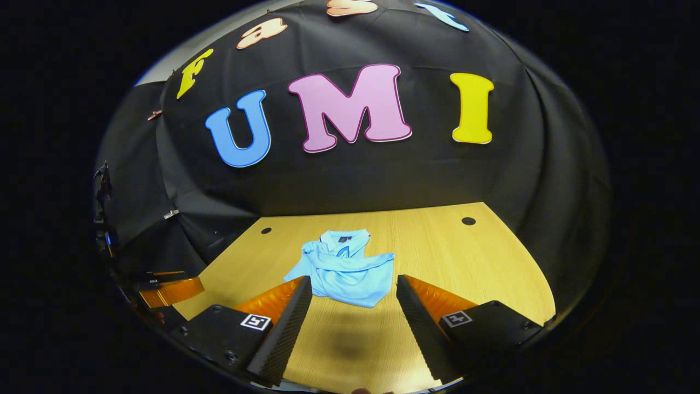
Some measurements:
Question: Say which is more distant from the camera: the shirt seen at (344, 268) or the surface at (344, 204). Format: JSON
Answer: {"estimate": "surface at (344, 204)"}

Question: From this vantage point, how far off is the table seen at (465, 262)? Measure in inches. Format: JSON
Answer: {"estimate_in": 14.0}

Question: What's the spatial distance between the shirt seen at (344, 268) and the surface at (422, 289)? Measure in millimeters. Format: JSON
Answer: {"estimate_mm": 361}

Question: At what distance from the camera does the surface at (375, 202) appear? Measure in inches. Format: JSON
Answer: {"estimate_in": 27.4}

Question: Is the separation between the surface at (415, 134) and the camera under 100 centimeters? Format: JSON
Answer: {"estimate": true}

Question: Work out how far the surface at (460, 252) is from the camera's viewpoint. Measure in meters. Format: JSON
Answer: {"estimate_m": 0.398}

